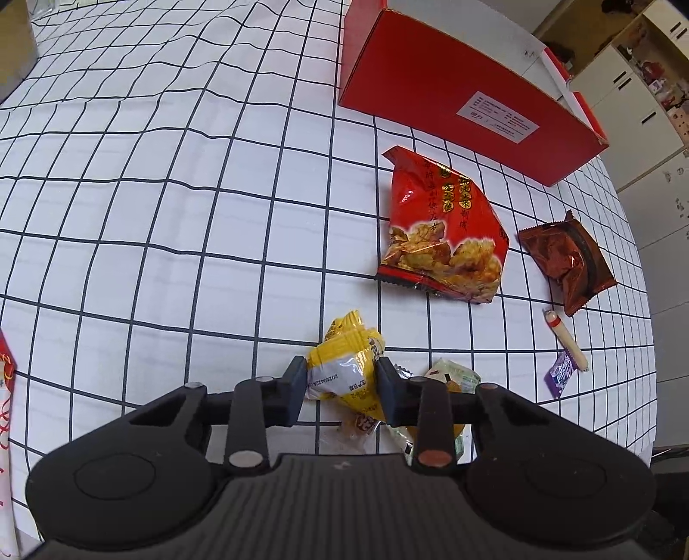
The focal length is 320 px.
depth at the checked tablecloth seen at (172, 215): 7in
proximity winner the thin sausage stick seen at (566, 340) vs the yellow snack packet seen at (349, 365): The yellow snack packet
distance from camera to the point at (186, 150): 8in
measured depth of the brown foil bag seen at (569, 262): 9in
